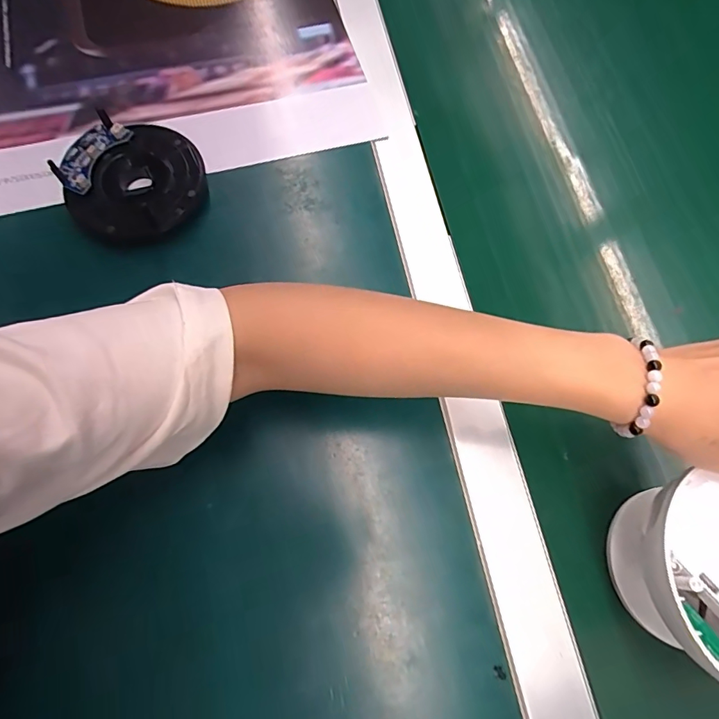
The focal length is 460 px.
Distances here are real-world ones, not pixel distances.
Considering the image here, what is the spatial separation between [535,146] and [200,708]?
0.486m

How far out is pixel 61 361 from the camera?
0.577ft

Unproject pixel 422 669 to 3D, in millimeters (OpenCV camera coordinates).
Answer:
(36, 177, 260)

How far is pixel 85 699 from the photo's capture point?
29.1 cm

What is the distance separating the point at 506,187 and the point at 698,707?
401 mm

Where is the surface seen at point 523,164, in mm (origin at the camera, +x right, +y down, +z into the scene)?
(135, -161, 376)

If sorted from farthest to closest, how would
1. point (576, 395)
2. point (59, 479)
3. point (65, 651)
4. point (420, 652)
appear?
point (65, 651), point (420, 652), point (576, 395), point (59, 479)

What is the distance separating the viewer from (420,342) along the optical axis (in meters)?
0.223

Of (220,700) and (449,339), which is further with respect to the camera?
(220,700)

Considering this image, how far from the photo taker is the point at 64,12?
458mm

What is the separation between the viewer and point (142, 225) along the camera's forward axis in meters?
0.338

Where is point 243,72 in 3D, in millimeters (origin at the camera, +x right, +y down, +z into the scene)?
(-104, -258, 409)

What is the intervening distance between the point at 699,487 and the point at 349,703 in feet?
0.733

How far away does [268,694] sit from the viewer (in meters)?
0.305

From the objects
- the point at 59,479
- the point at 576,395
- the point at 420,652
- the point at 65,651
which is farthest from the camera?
the point at 65,651

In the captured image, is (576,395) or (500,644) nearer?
(576,395)

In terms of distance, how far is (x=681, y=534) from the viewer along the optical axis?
22.8 cm

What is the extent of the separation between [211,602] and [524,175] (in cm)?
40.9

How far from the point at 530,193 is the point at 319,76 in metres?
0.216

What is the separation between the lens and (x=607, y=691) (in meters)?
0.334

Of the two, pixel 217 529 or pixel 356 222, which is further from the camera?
pixel 356 222

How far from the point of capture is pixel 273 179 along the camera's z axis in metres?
0.370

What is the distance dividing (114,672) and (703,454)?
0.370m
